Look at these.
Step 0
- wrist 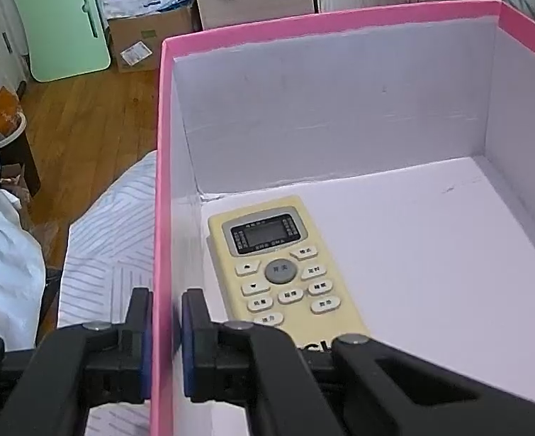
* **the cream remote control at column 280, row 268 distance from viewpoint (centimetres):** 26.0
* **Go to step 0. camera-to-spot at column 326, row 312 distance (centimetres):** 23.8
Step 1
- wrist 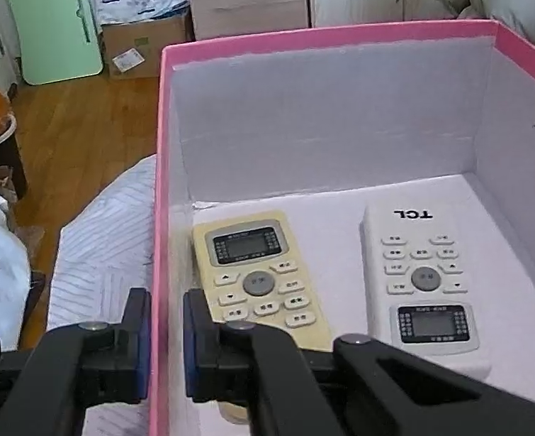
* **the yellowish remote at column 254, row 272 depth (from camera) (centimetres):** 26.3
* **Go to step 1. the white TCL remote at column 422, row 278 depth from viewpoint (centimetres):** 25.8
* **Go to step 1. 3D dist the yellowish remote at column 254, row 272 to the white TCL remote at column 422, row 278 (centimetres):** 8.5
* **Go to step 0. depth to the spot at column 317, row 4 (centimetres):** 191.8
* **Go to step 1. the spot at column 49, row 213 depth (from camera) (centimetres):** 151.1
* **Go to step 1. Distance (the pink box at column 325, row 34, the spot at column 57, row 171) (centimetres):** 159.0
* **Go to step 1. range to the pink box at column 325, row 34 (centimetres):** 27.4
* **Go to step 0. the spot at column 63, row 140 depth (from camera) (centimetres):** 183.1
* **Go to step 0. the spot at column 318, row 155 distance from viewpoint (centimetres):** 32.0
